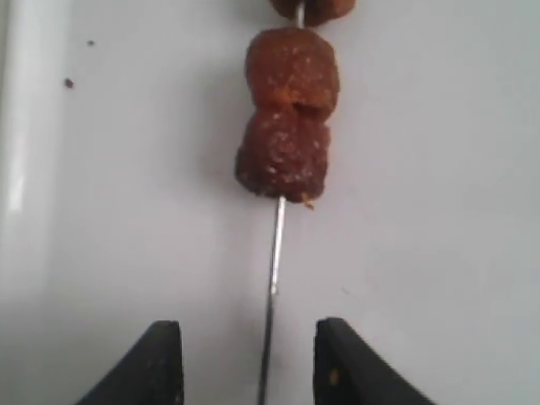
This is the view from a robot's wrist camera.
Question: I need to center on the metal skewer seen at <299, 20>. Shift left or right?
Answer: Hmm, right.

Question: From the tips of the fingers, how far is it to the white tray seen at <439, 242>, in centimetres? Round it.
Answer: Estimated at 6 cm.

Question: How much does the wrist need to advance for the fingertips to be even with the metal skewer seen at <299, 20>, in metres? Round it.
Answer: 0.05 m.

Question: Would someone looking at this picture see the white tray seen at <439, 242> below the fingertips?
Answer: No.

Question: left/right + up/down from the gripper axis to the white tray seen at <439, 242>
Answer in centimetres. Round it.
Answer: In the gripper's own frame, pointing the fingers straight at the white tray seen at <439, 242> calls for a shift of 5 cm right and 2 cm up.

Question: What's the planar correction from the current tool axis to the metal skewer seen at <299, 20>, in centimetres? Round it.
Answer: It's 1 cm right and 7 cm up in the gripper's frame.

